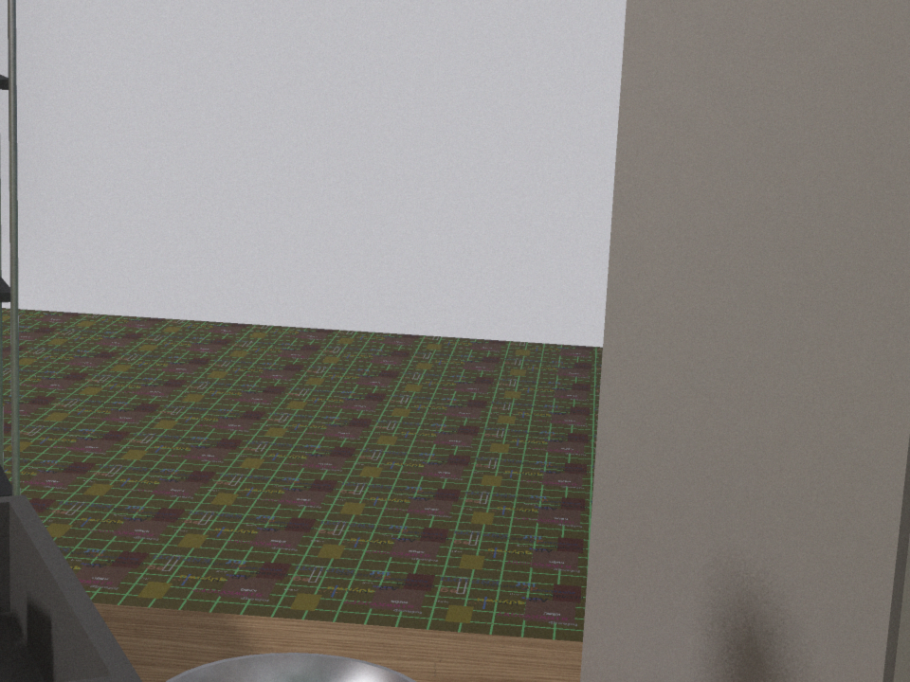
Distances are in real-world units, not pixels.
<question>Tell me the distance between pixel (579, 600) and pixel (900, 489).</question>
<answer>250.1cm</answer>
<question>Pixel (574, 521): less than 100cm from camera?</question>
<answer>No</answer>
<question>How far back from the lens is pixel (613, 532)?</question>
<answer>77.1cm</answer>
<question>At what distance from the camera does pixel (579, 600) appear?</question>
<answer>303.9cm</answer>
<question>Estimate the distance from the camera to pixel (663, 673).</question>
<answer>73.3cm</answer>
